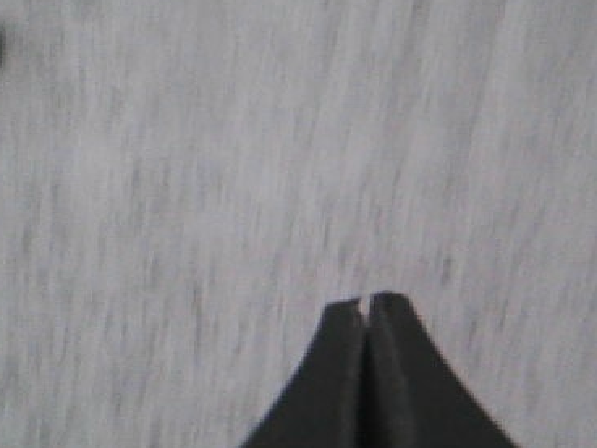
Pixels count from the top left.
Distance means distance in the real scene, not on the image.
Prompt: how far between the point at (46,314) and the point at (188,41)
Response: ~0.147 metres.

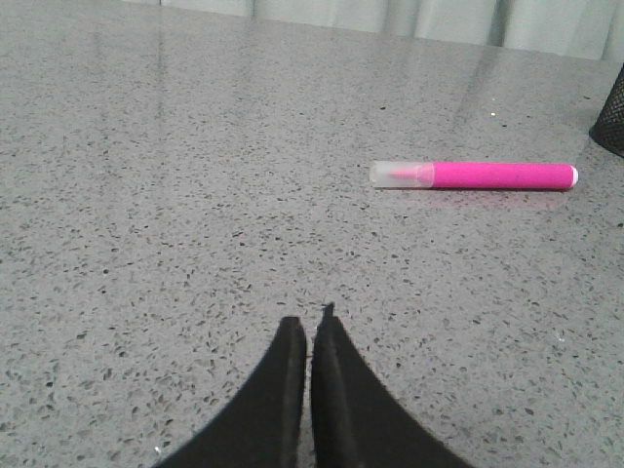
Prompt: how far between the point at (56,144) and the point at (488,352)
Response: ~0.248 metres.

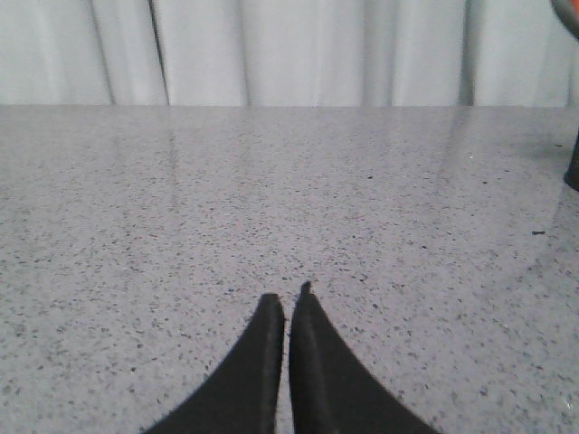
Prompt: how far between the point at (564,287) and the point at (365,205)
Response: ~0.141 metres.

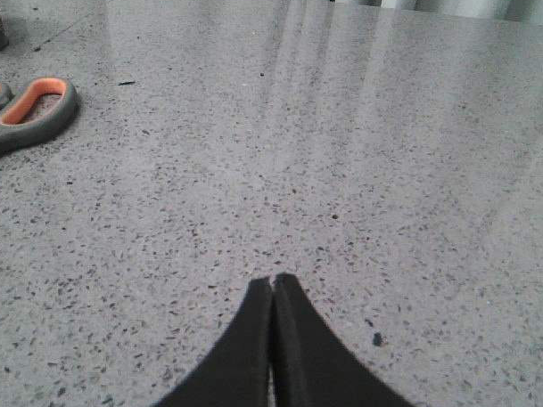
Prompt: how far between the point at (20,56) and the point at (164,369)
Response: ~0.297 metres.

